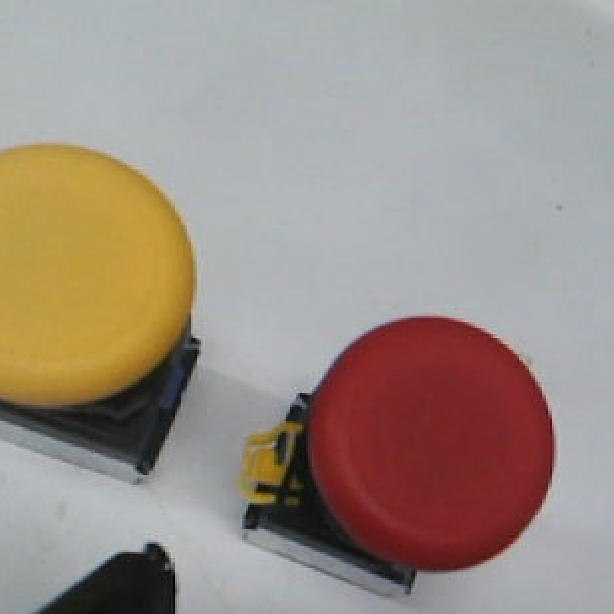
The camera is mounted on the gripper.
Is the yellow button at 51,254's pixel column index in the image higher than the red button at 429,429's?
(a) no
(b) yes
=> a
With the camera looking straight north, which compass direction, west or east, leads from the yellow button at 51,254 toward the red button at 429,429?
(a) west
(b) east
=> b
